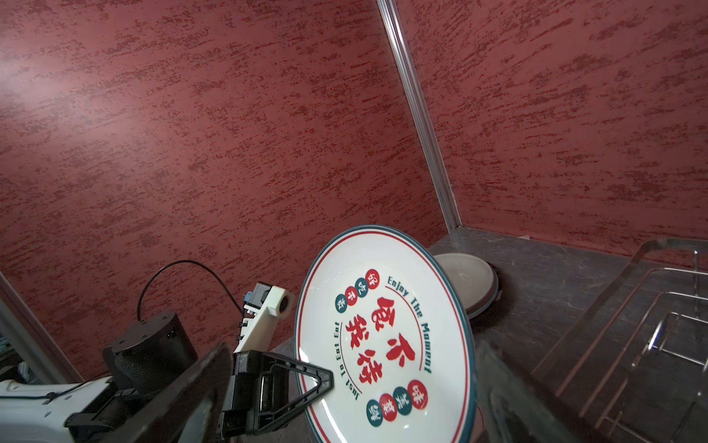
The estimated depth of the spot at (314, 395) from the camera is 24.7 cm.
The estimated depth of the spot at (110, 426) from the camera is 25.3 cm.
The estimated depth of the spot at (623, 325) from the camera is 33.8 cm.
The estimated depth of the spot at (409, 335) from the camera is 21.2 cm.
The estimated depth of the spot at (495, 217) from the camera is 68.7 cm.
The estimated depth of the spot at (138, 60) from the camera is 52.3 cm.
